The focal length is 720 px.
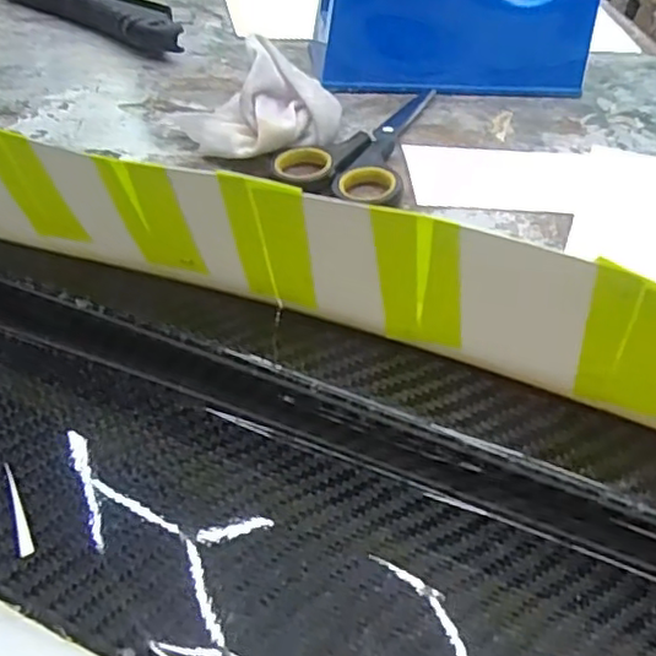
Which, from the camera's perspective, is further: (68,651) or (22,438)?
(22,438)

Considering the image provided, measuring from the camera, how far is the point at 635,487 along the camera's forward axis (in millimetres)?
145

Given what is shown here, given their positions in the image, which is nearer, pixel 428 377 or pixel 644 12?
pixel 428 377

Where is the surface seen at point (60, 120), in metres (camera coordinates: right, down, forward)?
(-0.131, -0.102, 0.348)

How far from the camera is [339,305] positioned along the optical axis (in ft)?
0.554

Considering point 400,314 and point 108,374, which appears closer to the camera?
point 400,314

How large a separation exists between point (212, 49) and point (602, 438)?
36.5cm

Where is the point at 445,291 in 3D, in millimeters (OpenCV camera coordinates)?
(25, -8, 151)

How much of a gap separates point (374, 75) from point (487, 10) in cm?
7.3

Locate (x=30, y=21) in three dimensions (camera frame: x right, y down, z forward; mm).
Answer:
(-184, -190, 437)

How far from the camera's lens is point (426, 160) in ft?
1.151

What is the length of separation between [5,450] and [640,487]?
0.144 m

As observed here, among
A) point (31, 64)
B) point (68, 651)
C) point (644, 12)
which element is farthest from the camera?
point (644, 12)

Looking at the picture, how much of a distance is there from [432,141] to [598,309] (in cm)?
25.0

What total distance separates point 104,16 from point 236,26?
8.5 centimetres

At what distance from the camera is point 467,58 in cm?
41.1

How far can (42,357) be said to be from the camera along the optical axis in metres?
0.195

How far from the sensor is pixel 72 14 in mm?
440

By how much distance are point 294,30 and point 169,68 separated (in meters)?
0.112

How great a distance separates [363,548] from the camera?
0.157 m

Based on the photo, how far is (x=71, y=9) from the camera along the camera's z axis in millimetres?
438

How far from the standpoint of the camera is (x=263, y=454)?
17.4cm

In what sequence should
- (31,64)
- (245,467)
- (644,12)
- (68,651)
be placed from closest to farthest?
1. (68,651)
2. (245,467)
3. (31,64)
4. (644,12)
